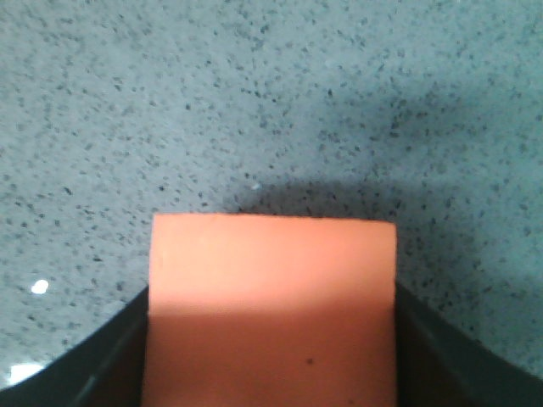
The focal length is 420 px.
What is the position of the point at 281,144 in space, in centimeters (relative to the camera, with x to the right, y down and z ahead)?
(0.5, -2.1, 17.4)

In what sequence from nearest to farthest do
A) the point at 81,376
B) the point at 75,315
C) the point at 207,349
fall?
the point at 81,376, the point at 207,349, the point at 75,315

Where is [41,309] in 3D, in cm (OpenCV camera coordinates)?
(-8.8, 4.5, 16.4)

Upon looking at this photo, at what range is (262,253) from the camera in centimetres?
10.2

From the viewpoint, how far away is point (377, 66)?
0.18 metres

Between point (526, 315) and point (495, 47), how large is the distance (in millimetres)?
110

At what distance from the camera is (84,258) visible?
0.17 metres

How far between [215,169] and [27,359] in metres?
0.10

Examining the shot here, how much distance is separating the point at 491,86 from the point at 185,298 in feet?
0.51

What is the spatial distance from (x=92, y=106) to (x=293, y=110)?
8.5cm

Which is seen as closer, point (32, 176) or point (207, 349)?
point (207, 349)

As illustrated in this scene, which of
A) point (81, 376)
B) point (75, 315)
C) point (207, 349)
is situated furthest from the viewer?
point (75, 315)

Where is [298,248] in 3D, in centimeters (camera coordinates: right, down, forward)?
(0.7, 1.3, 10.3)

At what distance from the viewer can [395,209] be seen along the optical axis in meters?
0.17

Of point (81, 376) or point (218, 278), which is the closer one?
point (81, 376)

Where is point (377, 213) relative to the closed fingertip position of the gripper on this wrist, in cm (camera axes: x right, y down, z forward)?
(4.1, -2.4, 5.2)

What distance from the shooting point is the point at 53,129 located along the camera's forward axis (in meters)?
0.18

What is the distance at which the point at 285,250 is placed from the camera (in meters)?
0.10

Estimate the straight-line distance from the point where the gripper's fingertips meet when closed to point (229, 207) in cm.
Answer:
6.3

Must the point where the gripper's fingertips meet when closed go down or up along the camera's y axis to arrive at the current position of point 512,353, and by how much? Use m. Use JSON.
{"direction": "down", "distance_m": 0.028}

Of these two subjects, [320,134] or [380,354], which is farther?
[320,134]

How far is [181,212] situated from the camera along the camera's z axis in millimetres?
170

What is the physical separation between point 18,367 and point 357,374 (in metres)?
0.14

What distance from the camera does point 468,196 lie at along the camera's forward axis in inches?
6.65

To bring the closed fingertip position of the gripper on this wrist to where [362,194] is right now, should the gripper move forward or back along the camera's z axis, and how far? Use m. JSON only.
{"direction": "forward", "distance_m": 0.054}

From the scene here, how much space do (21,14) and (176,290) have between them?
0.16 meters

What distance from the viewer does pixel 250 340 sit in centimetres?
9.8
